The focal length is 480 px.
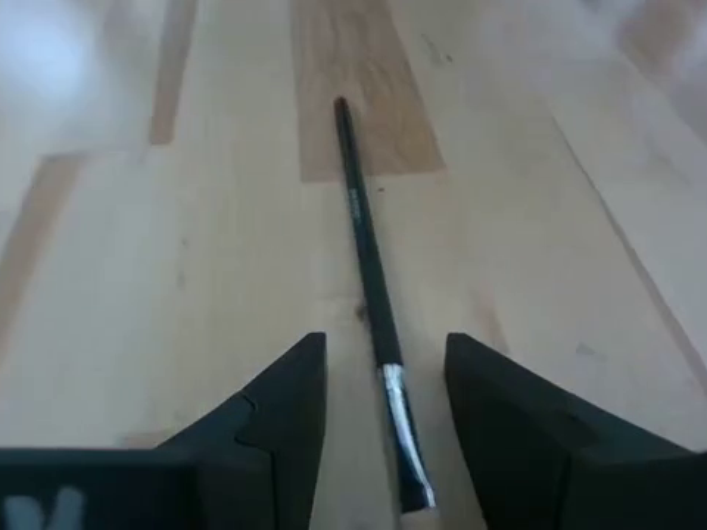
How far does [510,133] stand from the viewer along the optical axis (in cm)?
16.3

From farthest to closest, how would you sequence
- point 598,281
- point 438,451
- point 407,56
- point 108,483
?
1. point 407,56
2. point 598,281
3. point 438,451
4. point 108,483

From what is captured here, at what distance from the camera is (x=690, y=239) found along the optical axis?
0.129 metres

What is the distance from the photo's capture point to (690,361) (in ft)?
0.351

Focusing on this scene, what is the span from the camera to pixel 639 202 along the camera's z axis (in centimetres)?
13.8

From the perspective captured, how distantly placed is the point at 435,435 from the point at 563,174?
0.093 metres

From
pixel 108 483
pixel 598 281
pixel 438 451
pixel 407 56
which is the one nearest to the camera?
pixel 108 483

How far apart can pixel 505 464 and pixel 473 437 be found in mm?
13

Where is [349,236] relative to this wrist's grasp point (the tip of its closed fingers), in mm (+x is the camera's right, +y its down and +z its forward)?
(-9, -27, 23)

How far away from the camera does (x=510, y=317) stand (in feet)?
0.374

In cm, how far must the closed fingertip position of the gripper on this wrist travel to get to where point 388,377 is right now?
0.7

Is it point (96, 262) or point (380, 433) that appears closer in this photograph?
point (380, 433)

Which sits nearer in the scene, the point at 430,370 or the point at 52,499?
the point at 52,499

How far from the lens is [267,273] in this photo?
0.123 meters

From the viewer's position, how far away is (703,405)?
0.101 metres

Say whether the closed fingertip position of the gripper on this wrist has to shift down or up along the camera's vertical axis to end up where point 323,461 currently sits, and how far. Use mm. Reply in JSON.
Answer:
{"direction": "down", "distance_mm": 20}

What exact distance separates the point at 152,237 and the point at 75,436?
0.055 m

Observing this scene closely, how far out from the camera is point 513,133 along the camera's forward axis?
0.163 meters

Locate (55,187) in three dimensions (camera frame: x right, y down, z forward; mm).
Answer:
(-93, -24, 147)

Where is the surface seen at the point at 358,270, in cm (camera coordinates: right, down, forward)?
(0.1, 0.1, 12.4)

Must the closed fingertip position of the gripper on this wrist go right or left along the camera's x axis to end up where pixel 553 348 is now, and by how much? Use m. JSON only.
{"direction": "right", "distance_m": 0.037}

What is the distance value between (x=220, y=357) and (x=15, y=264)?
0.066 m

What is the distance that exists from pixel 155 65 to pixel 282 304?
0.461ft

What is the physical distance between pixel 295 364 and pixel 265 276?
41 mm

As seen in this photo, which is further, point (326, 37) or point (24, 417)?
point (326, 37)

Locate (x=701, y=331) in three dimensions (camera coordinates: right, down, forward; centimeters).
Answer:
(8.0, 1.6, 11.2)

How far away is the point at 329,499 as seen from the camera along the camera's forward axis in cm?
9.1
